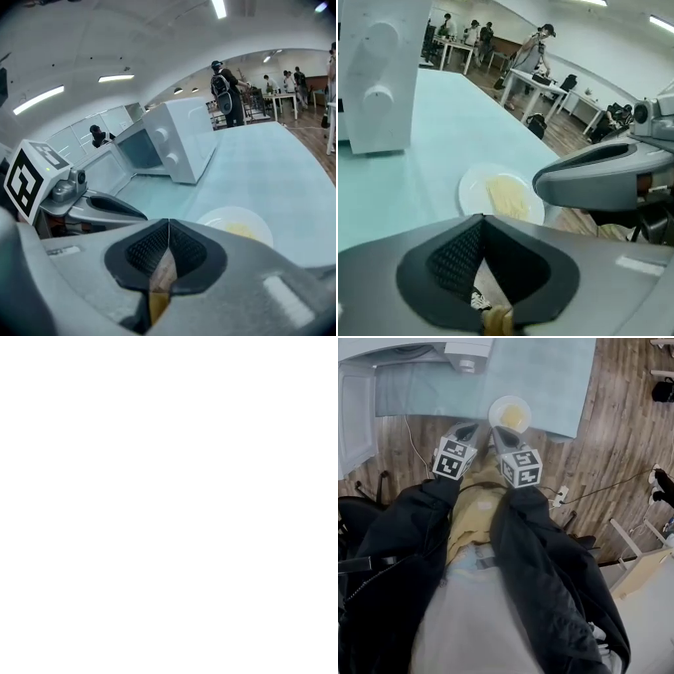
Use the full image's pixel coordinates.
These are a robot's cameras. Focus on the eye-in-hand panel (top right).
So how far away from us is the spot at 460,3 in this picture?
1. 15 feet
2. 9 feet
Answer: 2. 9 feet
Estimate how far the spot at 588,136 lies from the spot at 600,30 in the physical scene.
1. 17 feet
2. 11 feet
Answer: 2. 11 feet
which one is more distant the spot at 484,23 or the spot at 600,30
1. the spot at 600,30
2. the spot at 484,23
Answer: 2. the spot at 484,23
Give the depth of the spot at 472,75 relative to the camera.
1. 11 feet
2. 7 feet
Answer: 1. 11 feet
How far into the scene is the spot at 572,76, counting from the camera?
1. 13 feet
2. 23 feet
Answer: 1. 13 feet
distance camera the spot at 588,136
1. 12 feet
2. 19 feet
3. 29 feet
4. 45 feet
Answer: 1. 12 feet
